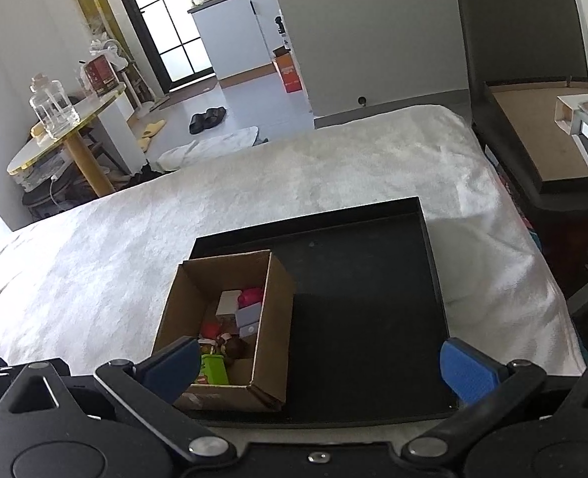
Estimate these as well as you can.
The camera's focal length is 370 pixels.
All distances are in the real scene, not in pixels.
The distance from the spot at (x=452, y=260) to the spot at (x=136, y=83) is 3.34 m.
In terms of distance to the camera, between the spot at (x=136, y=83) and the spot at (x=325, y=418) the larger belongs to the spot at (x=136, y=83).
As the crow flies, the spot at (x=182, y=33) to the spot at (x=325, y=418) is 3.35 m.
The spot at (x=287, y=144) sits 0.89 m from the camera.
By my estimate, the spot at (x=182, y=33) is 2.85 m from the camera.
